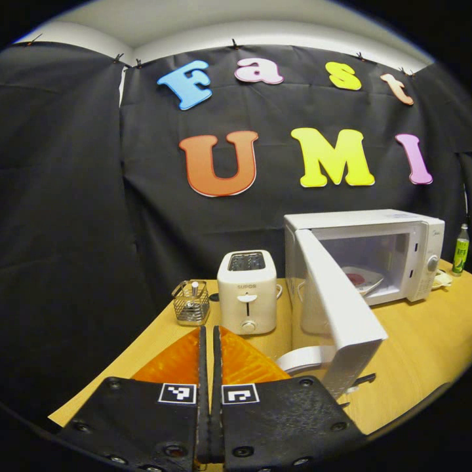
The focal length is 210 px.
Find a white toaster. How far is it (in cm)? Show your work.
Position in the image: (247, 292)
Opposite edges: (219, 295), (276, 291)
Span in the image = sqrt((276 - 219)^2 + (295 - 291)^2) = 57 px
True span: about 10.8 cm
Depth = focal length * true span / span in the image = 210 * 10.8 / 57 = 39.8 cm
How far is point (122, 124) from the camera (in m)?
0.72
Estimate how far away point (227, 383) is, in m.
0.07
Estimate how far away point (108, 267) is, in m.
0.68
